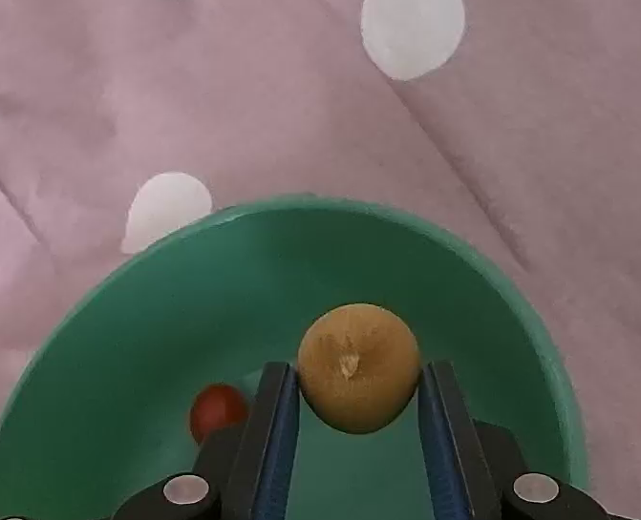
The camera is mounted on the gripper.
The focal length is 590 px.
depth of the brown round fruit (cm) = 11.4
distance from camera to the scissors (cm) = no scissors in this image
